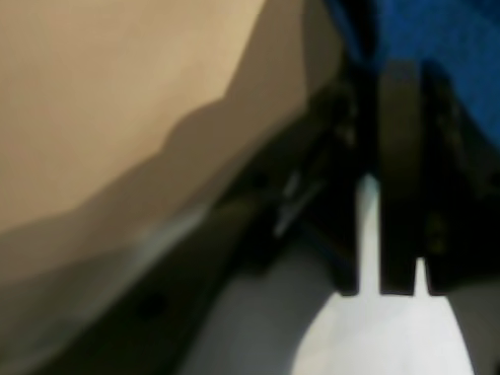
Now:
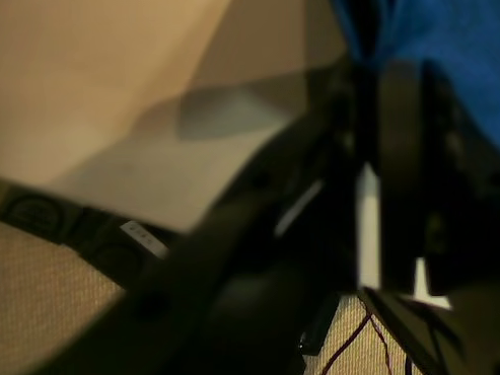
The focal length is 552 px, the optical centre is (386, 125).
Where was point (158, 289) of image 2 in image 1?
on the gripper
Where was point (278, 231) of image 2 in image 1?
on the gripper
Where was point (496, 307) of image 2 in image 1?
on the gripper
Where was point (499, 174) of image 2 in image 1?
on the gripper
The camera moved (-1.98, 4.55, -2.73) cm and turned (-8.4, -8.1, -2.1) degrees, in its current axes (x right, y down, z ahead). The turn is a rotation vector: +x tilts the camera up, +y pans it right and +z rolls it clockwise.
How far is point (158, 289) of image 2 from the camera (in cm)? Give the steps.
Match in image 1: it moves with the camera, so can't triangulate
Estimated depth: about 6.4 cm
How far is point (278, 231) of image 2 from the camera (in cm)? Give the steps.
Match in image 1: it moves with the camera, so can't triangulate
Estimated depth: about 7.6 cm
